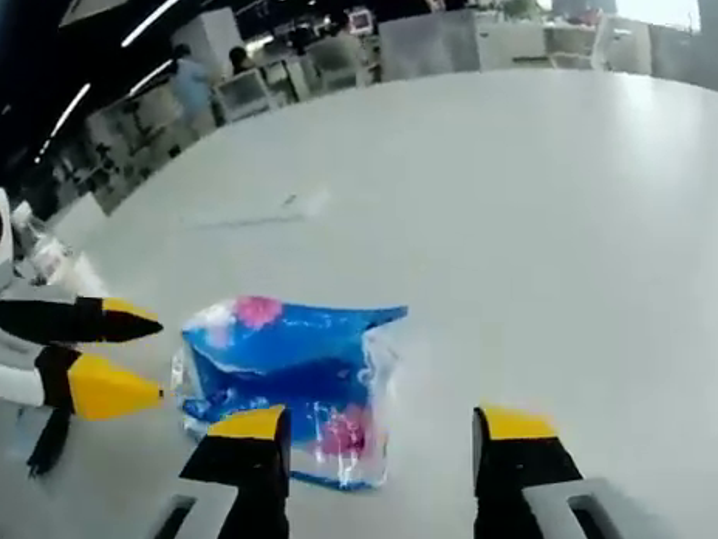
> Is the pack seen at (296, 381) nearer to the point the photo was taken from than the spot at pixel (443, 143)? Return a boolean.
True
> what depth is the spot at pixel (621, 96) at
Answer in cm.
37.3 cm
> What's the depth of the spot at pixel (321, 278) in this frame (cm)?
24.4 cm
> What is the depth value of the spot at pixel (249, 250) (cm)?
30.6 cm
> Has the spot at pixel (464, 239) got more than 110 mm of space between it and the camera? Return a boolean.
True
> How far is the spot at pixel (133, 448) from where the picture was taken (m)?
0.167 m
